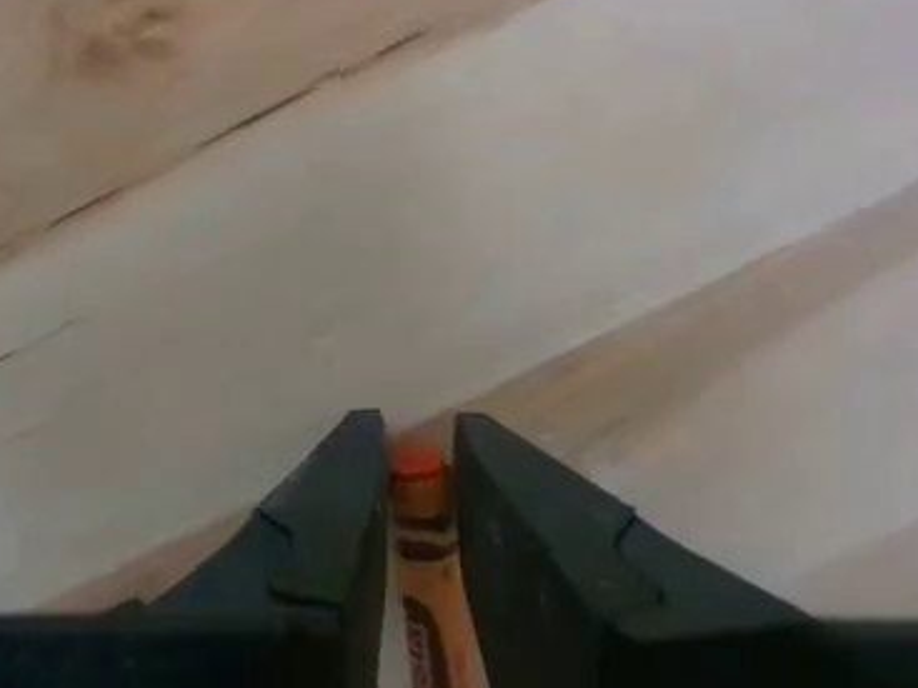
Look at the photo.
the orange crayon @ (416, 504) from gripper fingertips: 0.8 cm
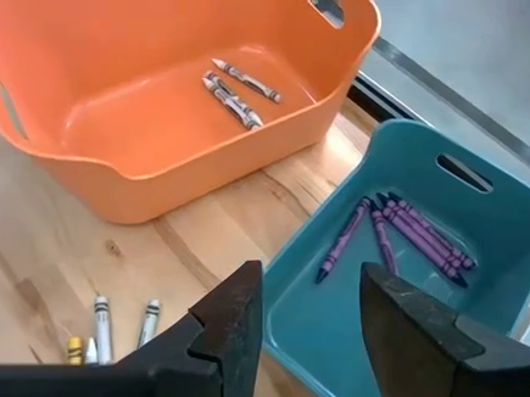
the teal plastic bin @ (503, 212) from gripper fingertips: 24.4 cm
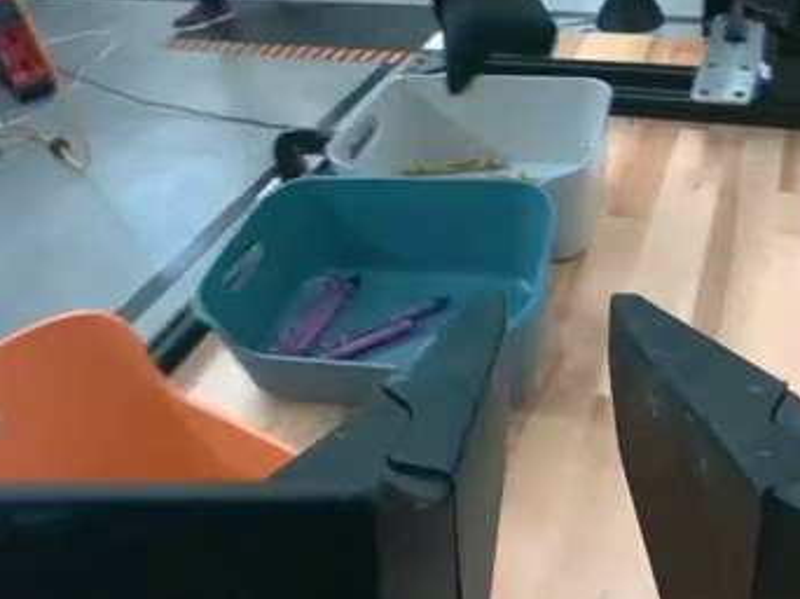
the teal bin @ (380, 244) from gripper fingertips: 44.2 cm
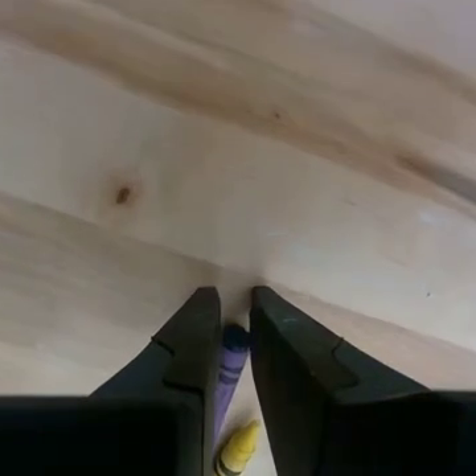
the purple crayon @ (232, 356) from gripper fingertips: 1.4 cm
